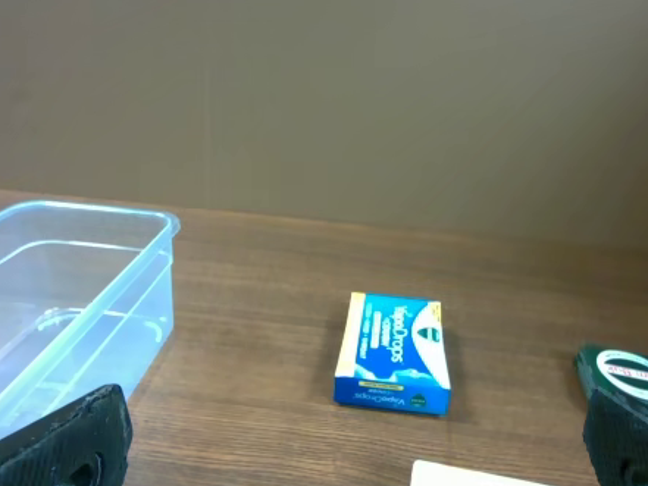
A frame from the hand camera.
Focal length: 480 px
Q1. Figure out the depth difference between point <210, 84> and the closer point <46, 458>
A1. around 0.503 metres

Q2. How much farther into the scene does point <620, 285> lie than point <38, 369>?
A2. around 0.287 metres

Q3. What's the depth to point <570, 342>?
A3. around 0.421 metres

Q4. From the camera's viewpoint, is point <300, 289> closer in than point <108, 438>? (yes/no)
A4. no

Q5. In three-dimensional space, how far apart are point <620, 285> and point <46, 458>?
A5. around 0.586 metres

